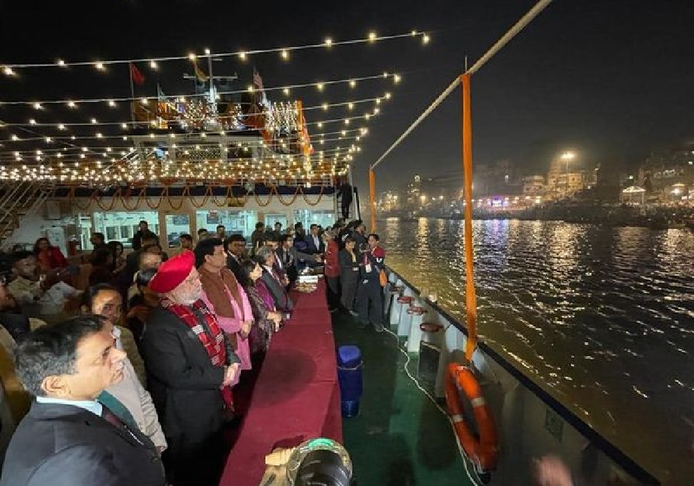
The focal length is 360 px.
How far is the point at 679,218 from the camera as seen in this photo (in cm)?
6688

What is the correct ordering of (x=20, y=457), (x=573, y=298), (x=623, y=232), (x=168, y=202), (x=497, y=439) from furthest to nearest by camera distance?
(x=623, y=232), (x=573, y=298), (x=168, y=202), (x=497, y=439), (x=20, y=457)

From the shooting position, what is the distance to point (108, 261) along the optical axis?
5.06m

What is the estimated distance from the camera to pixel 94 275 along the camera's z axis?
435 centimetres

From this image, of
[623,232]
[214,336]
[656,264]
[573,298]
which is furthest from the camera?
[623,232]

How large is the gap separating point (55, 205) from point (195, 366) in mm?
16745

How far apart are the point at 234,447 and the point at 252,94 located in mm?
19987

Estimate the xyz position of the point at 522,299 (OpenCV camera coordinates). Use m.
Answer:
(11.26, 3.63, 23.34)

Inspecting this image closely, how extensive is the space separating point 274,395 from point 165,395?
752 millimetres

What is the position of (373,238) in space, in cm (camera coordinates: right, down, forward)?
(52, -9, 712)

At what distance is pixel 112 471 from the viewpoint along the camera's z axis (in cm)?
123

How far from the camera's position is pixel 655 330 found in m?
17.9

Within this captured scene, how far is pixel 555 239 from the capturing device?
59875 mm

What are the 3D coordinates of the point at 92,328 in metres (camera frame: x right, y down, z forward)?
(-0.98, 0.33, 1.40)

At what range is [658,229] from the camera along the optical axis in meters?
64.4

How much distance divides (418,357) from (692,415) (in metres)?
10.5

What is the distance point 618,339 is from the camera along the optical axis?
16.9m

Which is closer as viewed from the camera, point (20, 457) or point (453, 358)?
point (20, 457)

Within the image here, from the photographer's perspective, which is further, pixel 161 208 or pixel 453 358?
pixel 161 208

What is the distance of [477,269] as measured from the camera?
118 ft

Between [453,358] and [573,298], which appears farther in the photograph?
[573,298]

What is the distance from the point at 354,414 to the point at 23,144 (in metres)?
19.2

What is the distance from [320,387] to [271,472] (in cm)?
111
